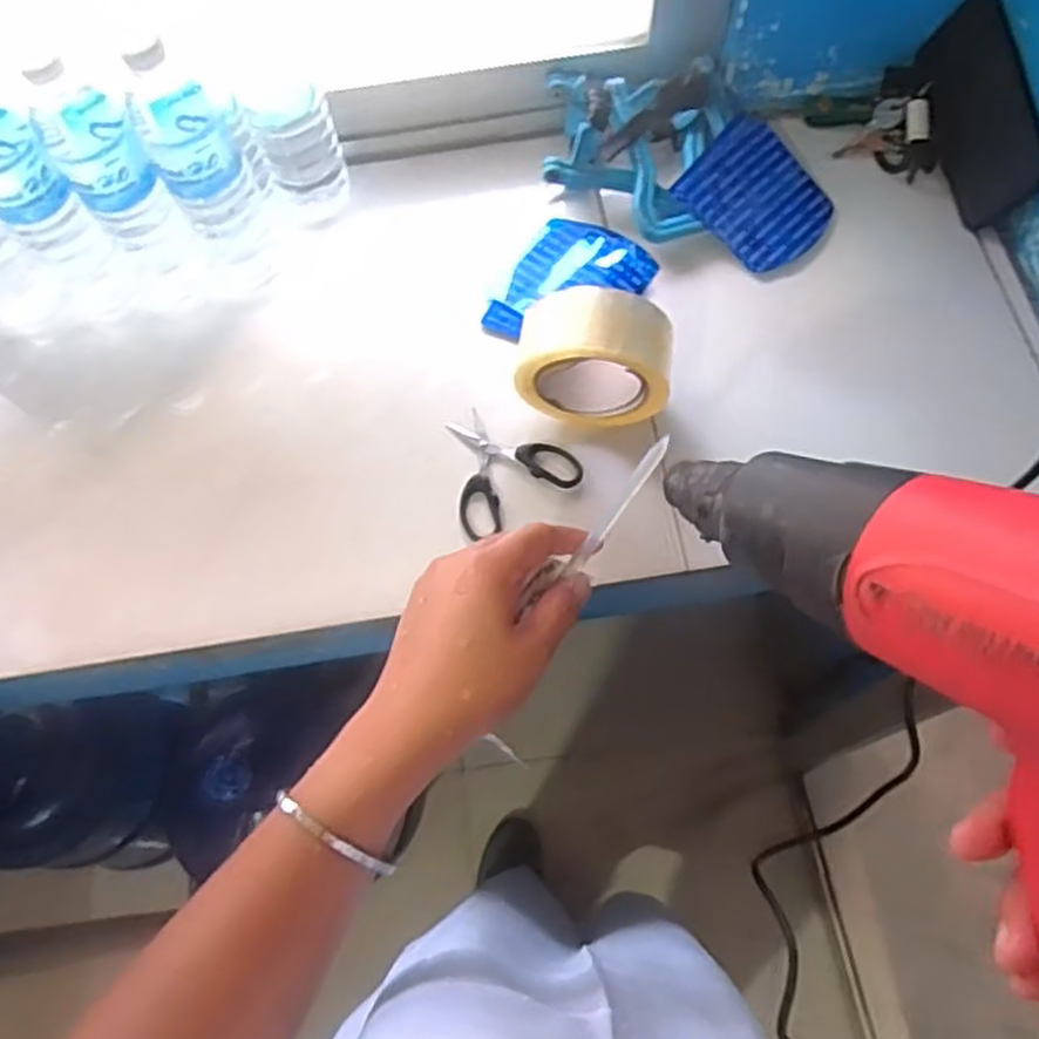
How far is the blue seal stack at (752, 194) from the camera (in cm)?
67.9
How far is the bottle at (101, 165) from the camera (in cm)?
60.8
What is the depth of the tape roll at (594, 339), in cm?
58.3
